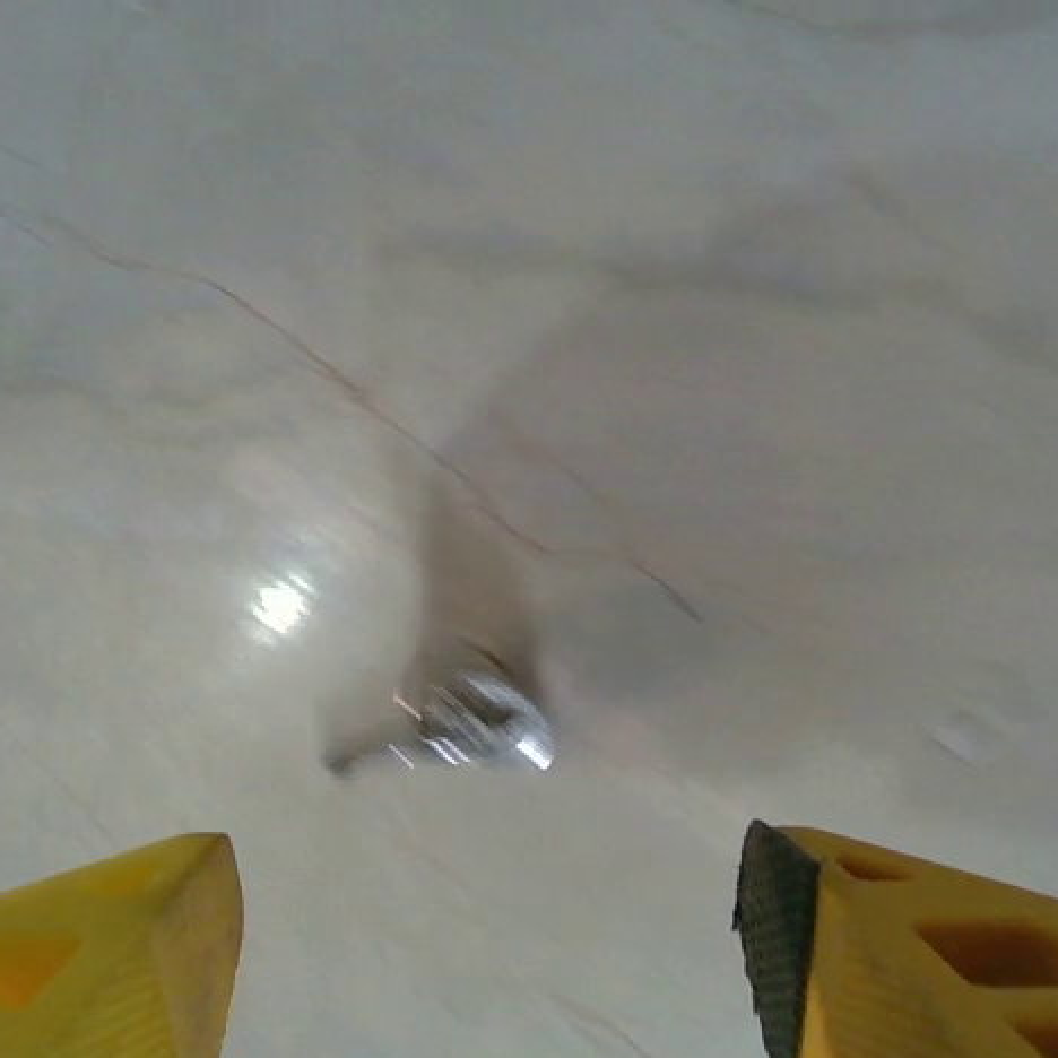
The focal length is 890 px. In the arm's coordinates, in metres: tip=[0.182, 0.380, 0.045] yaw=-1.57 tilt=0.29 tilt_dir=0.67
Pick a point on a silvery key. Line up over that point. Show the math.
Silvery key: pixel (471, 720)
Where the gripper would land: (533, 742)
Offset right in the image ≈ -0.009 m
Offset up in the image ≈ 0.003 m
Image right, in the arm's axes = (cos(yaw), sin(yaw)) = (cos(-1.57), sin(-1.57)) = (0.001, -1.000)
Image up, in the arm's axes = (-sin(yaw), cos(yaw)) = (1.000, 0.001)
Move = offset right × image right + offset up × image up = -0.009 × (0.001, -1.000) + 0.003 × (1.000, 0.001) = (0.003, 0.009) m
Goal = tip + move = (0.182, 0.380) + (0.003, 0.009) = (0.185, 0.389) m
Distance to move = √(0.003² + 0.009²) = 0.009 m
Lined up before the move (within 0.02 m)? 0.009 < 0.02, so yes
